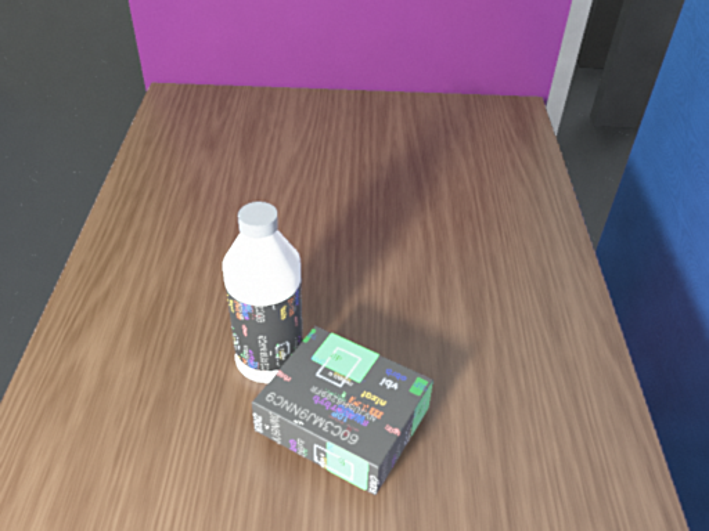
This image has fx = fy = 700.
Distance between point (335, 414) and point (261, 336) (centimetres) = 9
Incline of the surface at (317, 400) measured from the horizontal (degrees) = 0
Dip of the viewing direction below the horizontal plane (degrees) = 43
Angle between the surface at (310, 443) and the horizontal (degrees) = 90
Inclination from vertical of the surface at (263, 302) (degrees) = 0
